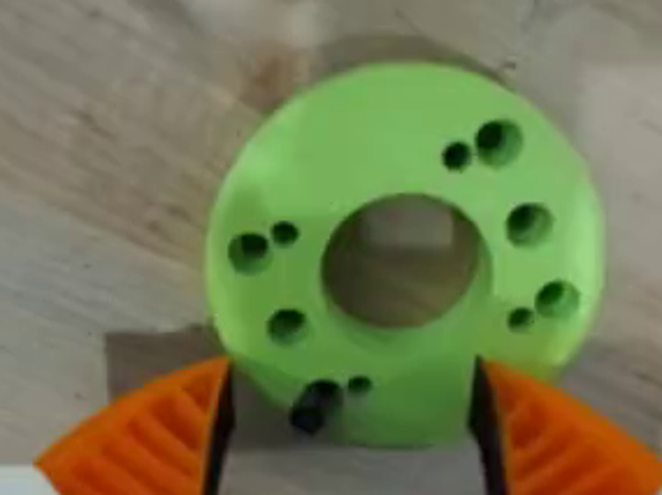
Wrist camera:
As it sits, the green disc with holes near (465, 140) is 0.02 metres tall.
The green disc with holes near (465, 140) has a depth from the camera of 0.18 metres.
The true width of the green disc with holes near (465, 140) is 0.09 metres.
